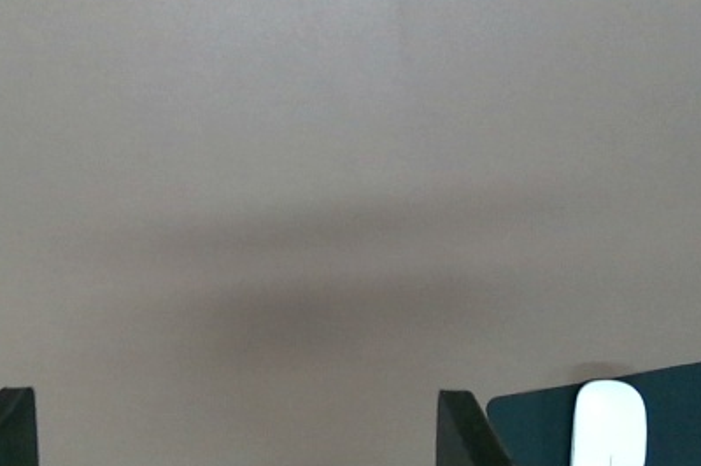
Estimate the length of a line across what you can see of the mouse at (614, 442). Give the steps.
Physical size ~ 5.9 cm
Edge pixels: (572, 440), (646, 445)
Size in the image = sqrt((646 - 572)**2 + (445 - 440)**2) = 74 px
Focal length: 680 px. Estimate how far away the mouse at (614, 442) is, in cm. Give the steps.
Distance = focal length * physical size / size in the image = 680 * 5.9 / 74 = 54.2 cm
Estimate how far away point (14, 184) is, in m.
0.592
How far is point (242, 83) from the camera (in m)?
0.566
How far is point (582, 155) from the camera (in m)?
0.552
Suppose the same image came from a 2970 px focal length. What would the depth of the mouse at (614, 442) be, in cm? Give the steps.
Distance = focal length * physical size / size in the image = 2970 * 5.9 / 74 = 236.8 cm
